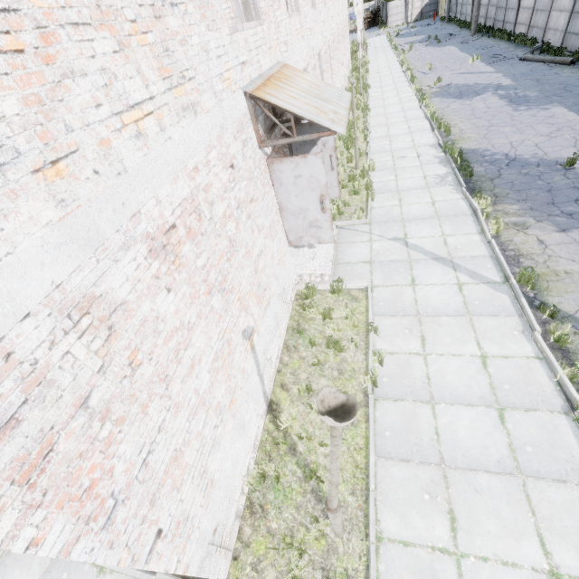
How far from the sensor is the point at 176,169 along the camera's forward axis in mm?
3238

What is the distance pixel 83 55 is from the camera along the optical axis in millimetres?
2215

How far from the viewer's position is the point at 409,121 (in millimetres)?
15758

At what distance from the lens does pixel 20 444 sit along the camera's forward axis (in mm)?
1756

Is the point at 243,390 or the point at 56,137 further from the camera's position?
the point at 243,390

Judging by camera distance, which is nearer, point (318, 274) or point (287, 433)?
point (287, 433)

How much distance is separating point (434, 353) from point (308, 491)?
3.43 m

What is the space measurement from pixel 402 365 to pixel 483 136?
39.8ft

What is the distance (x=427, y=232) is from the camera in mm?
8523

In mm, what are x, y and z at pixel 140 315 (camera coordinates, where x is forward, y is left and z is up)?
(2682, 1379, -239)

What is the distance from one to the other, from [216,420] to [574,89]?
2124 centimetres

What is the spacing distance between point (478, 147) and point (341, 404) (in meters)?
13.8

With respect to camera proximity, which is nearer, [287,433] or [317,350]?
[287,433]

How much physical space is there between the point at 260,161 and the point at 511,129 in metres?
12.7

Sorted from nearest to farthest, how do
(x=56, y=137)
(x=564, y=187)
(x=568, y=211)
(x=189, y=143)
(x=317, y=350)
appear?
(x=56, y=137), (x=189, y=143), (x=317, y=350), (x=568, y=211), (x=564, y=187)

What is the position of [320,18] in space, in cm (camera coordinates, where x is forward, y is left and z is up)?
(1327, -143, 1242)

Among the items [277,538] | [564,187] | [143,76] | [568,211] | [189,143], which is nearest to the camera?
[143,76]

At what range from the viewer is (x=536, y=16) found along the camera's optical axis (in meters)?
22.0

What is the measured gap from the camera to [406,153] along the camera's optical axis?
1288 cm

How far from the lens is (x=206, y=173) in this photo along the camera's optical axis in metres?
3.82

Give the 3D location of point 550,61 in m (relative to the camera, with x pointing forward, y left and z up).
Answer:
(17.53, -15.81, 13.78)

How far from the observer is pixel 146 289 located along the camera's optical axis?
9.04ft

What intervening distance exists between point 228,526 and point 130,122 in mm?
5127
